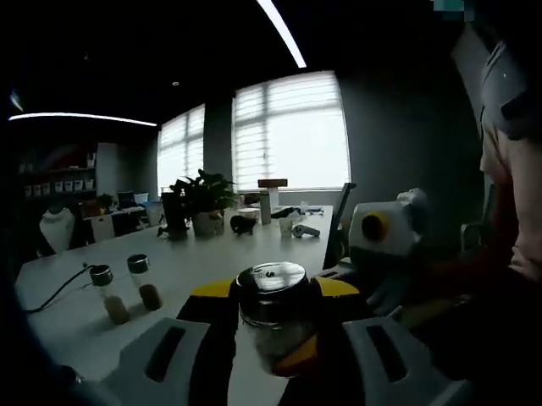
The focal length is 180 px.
Query: distance camera the spot at pixel (256, 134)
No need to be exact. Answer in a sentence.
Result: In camera coordinates, the spot at pixel (256, 134) has a depth of 8 feet.
Query: distance camera the spot at pixel (296, 103)
No need to be exact. Answer in a sentence.
Result: In camera coordinates, the spot at pixel (296, 103) has a depth of 7 feet.
Query: distance camera the spot at pixel (416, 183)
No need to be exact. Answer in a sentence.
Result: In camera coordinates, the spot at pixel (416, 183) has a depth of 5 feet.
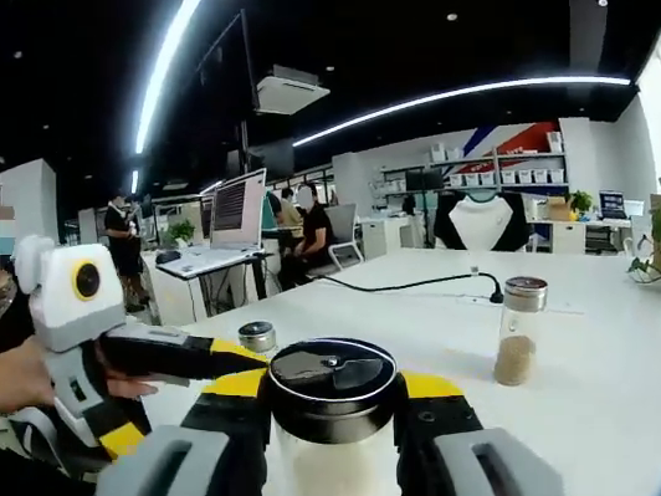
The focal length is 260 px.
Query: distance camera the spot at pixel (533, 175)
No need to be exact. Answer in a sentence.
Result: In camera coordinates, the spot at pixel (533, 175) has a depth of 11 feet.
Query: distance camera the spot at pixel (126, 177)
No need to be exact. Answer in a sentence.
Result: In camera coordinates, the spot at pixel (126, 177) has a depth of 14 feet.
Query: distance camera the spot at pixel (221, 249)
No need to be exact. Answer in a sentence.
Result: In camera coordinates, the spot at pixel (221, 249) has a depth of 3 feet.
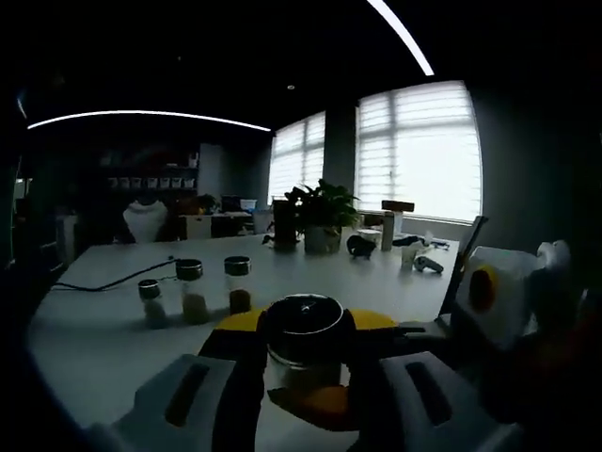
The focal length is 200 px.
Query: distance camera the spot at pixel (457, 123)
No need to be exact. Answer in a sentence.
Result: In camera coordinates, the spot at pixel (457, 123) has a depth of 5 feet.
Query: distance camera the spot at pixel (223, 180)
No need to be exact. Answer in a sentence.
Result: In camera coordinates, the spot at pixel (223, 180) has a depth of 16 feet.
Query: distance camera the spot at pixel (200, 210)
No need to be exact. Answer in a sentence.
Result: In camera coordinates, the spot at pixel (200, 210) has a depth of 9 feet.
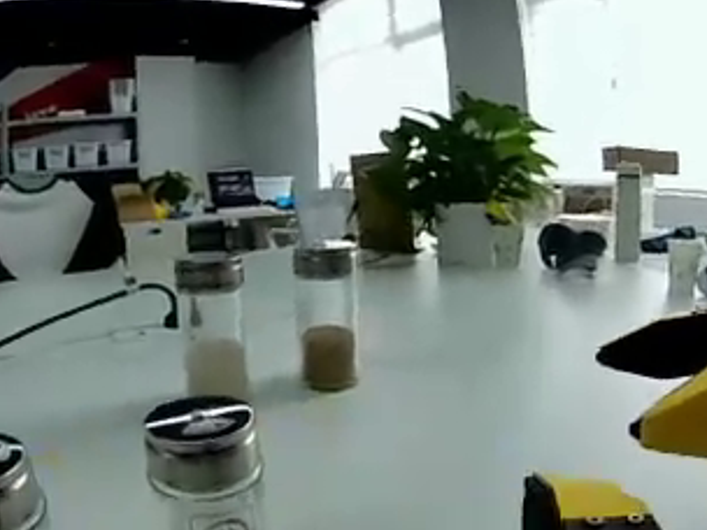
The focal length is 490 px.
Query: distance camera the spot at pixel (54, 115)
No need to be exact. Answer in a sentence.
Result: In camera coordinates, the spot at pixel (54, 115) has a depth of 13 feet.
Query: distance camera the spot at pixel (301, 98)
No need to be exact. Answer in a sentence.
Result: In camera coordinates, the spot at pixel (301, 98) has a depth of 15 feet.
Query: distance camera the spot at pixel (508, 180)
No need to be exact. Answer in a sentence.
Result: In camera coordinates, the spot at pixel (508, 180) has a depth of 3 feet.
